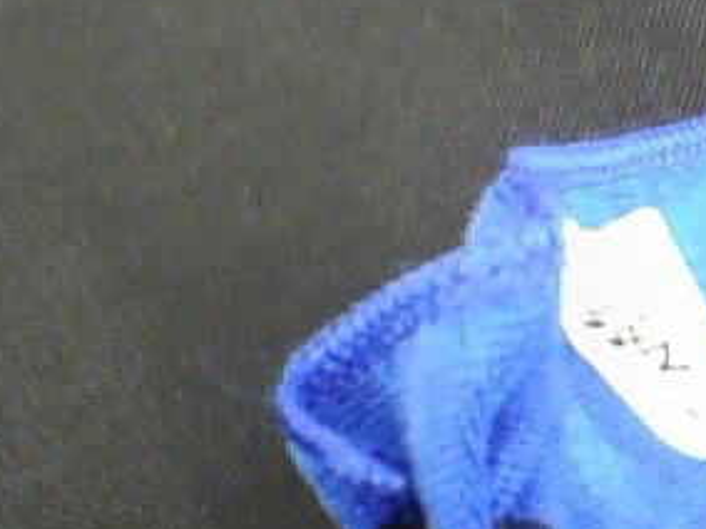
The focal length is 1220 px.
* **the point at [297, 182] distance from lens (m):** 0.271
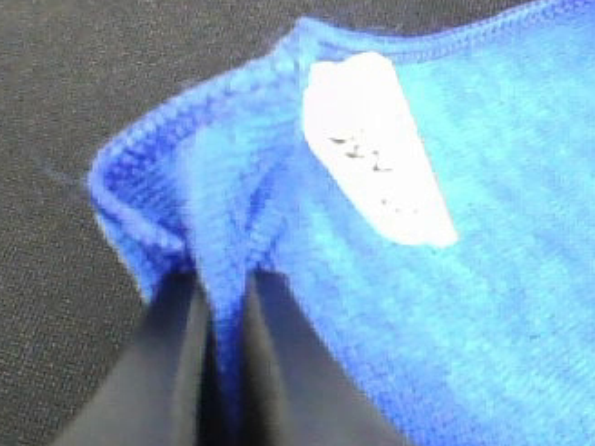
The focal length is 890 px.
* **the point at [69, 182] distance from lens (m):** 0.360
